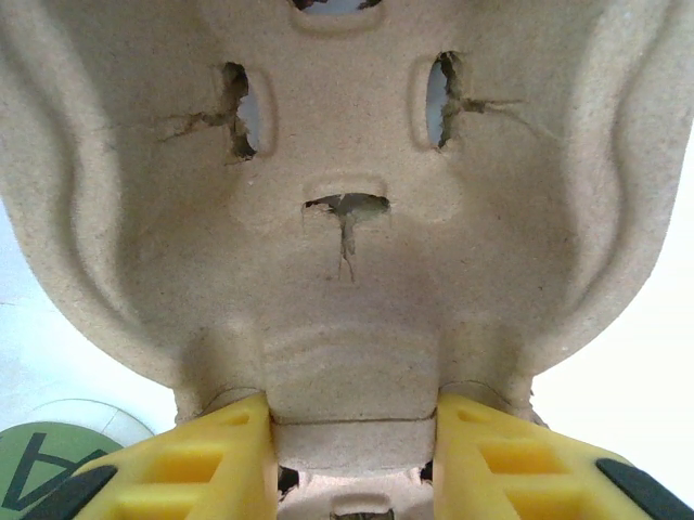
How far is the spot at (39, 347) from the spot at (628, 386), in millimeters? 211 mm
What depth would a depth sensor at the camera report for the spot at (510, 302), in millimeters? 83 mm
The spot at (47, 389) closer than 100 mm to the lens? no
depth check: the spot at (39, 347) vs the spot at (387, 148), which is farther the spot at (39, 347)
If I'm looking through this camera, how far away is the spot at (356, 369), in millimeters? 79 mm
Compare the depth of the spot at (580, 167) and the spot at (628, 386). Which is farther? the spot at (628, 386)
